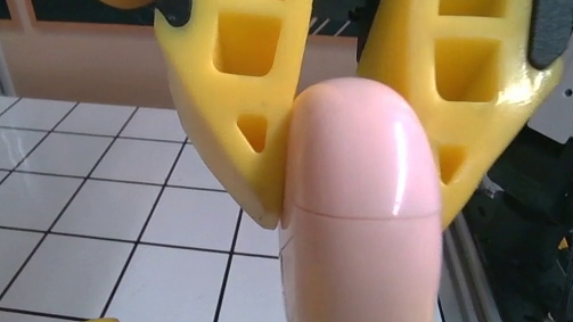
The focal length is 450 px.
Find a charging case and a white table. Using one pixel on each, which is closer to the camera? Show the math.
Charging case: at (359, 233), depth: about 5.7 cm
White table: at (5, 222), depth: about 49.2 cm
Compare the depths: 5.7 < 49.2
Closer: charging case
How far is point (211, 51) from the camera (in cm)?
7.4
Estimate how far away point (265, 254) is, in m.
0.461
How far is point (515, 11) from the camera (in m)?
0.073
